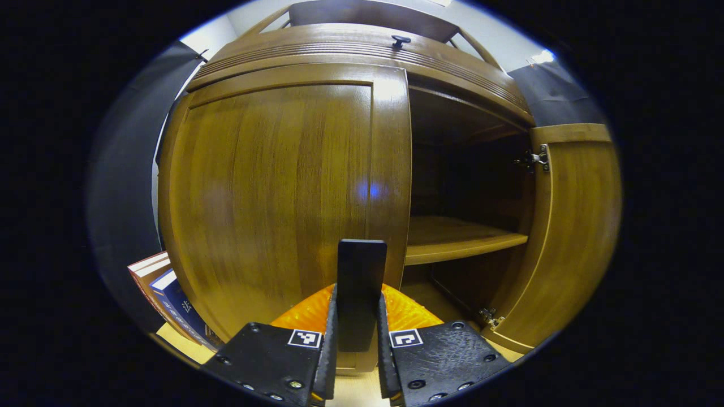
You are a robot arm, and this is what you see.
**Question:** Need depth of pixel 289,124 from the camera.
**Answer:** 12.8 centimetres.

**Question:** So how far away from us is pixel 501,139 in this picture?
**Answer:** 24.7 centimetres.

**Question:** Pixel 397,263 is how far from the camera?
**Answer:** 14.7 centimetres.

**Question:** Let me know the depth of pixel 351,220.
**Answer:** 14.3 centimetres.

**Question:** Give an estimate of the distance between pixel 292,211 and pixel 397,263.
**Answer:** 10.1 centimetres.

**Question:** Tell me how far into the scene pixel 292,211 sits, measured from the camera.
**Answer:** 14.1 centimetres.

